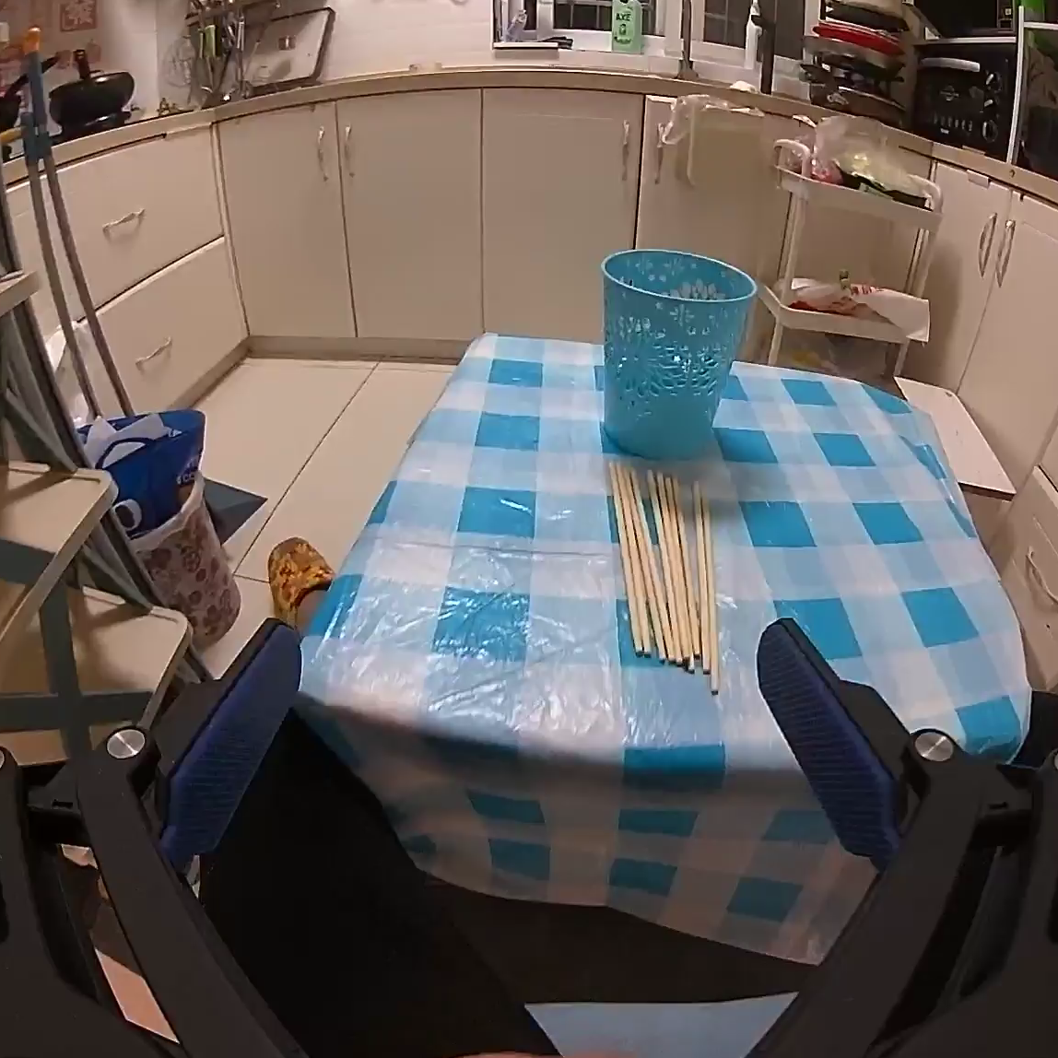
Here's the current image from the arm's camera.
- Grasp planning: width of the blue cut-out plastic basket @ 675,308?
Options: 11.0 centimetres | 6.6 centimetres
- 11.0 centimetres
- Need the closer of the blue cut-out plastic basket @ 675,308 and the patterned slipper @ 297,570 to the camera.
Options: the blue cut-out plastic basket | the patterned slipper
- the blue cut-out plastic basket
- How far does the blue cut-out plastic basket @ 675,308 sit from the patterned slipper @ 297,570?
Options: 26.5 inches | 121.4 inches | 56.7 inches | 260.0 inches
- 26.5 inches
